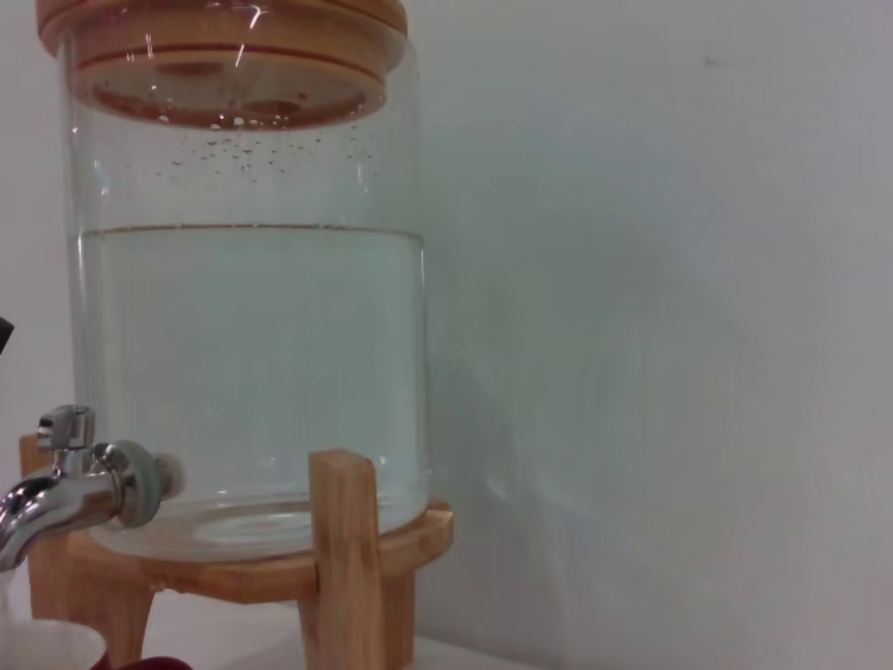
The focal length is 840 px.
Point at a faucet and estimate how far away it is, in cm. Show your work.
Location: (94, 485)
Edges: (50, 413), (88, 525)
Size in pixels = sqrt((88 - 50)^2 + (525 - 413)^2) = 118 px
True size ≈ 4.3 cm
Distance from the camera = focal length * true size / size in pixels = 840 * 4.3 / 118 = 30.6 cm
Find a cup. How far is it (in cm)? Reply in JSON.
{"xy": [32, 645], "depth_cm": 28.0}
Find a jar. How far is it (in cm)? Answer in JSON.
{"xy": [243, 219], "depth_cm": 31.4}
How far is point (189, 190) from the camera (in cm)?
31.1
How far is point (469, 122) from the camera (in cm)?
46.8
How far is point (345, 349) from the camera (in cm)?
33.3
